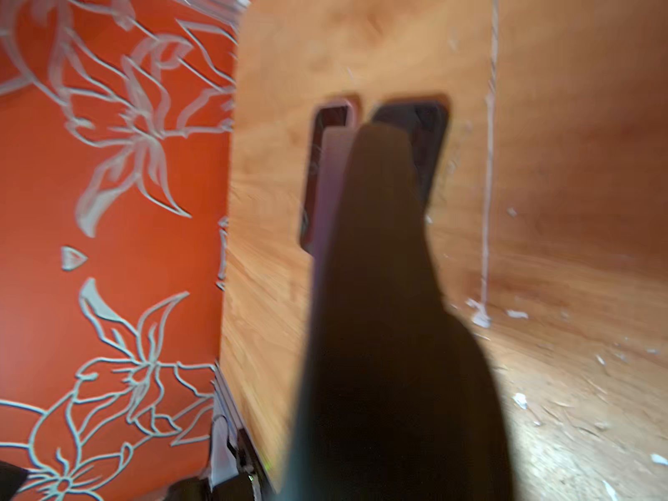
**Question:** i need the depth for the surface at (254, 97)
Answer in inches. No need to be exact.
**Answer:** Around 19 inches.

**Question:** What is the distance between the surface at (254, 97) and the surface at (546, 264), measured point to point in inches? No need to be exact.
**Answer:** Roughly 19 inches.

**Question:** As seen in the photo, which lies farther from the camera: the surface at (510, 172) or the surface at (289, 366)?
**Answer:** The surface at (289, 366), by depth.

